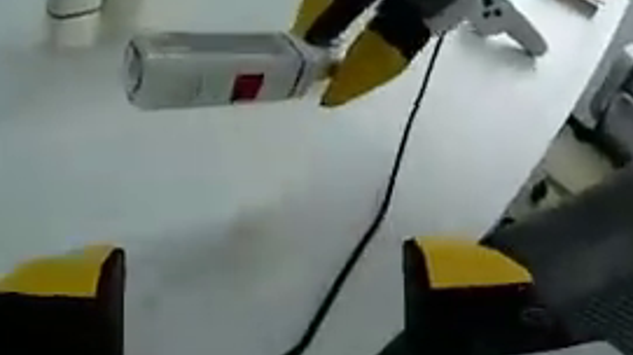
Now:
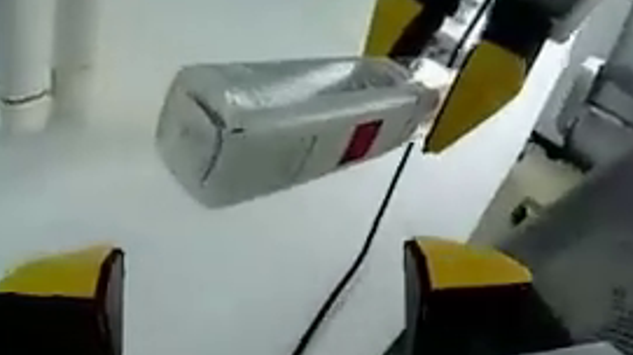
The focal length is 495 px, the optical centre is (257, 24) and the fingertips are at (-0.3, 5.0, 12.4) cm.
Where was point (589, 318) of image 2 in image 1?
[605, 309]
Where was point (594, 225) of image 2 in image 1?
[614, 221]
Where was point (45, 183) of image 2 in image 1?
[88, 99]
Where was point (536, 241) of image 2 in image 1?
[559, 229]
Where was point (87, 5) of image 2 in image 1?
out of view
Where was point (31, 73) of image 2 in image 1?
out of view
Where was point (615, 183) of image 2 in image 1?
out of view
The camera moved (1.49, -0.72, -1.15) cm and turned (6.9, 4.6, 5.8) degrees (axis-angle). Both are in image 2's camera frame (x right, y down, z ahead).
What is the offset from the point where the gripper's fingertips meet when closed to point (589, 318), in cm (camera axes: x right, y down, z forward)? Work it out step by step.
Same point in image 1: (605, 309)
Lens distortion: too large to triangulate
Depth by eye ≈ 16.8 cm
Right of the camera ≈ 16.2 cm
Down from the camera ≈ 14.3 cm
Offset = (right, down, depth) − fingertips = (16.2, 14.3, 16.8) − (-0.3, 5.0, 12.4) = (16.5, 9.3, 4.4) cm
Would the fingertips close on that exact spot? no
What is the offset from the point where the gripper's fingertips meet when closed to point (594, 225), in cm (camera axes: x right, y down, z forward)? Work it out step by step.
Same point in image 1: (614, 221)
Lens distortion: too large to triangulate
Depth by eye ≈ 22.1 cm
Right of the camera ≈ 19.6 cm
Down from the camera ≈ 11.7 cm
Offset = (right, down, depth) − fingertips = (19.6, 11.7, 22.1) − (-0.3, 5.0, 12.4) = (19.9, 6.7, 9.7) cm
Would the fingertips close on that exact spot? no
